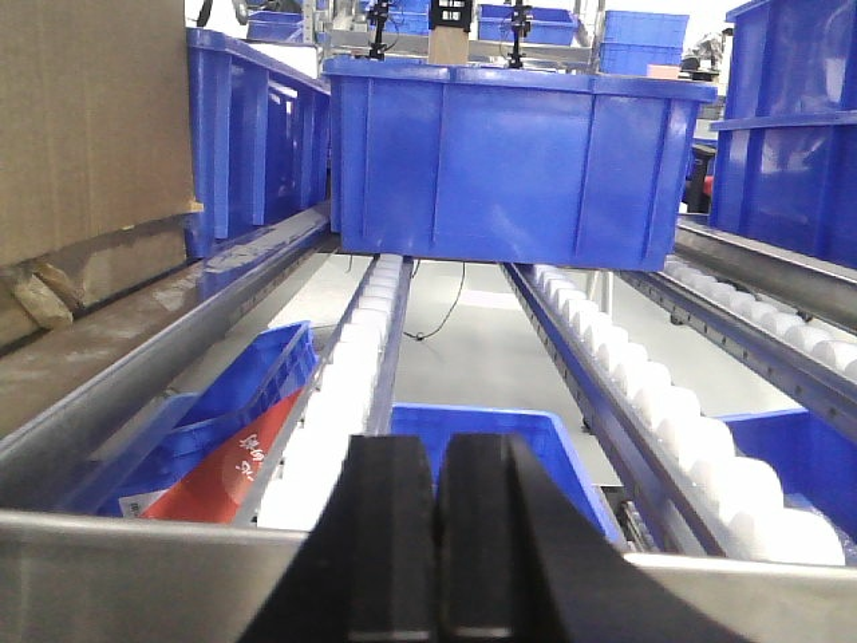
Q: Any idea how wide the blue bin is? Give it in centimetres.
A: roughly 18.5 centimetres
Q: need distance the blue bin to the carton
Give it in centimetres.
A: roughly 37.6 centimetres
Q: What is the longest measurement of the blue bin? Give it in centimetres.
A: roughly 33.9 centimetres
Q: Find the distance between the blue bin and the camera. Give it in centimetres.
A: roughly 61.0 centimetres
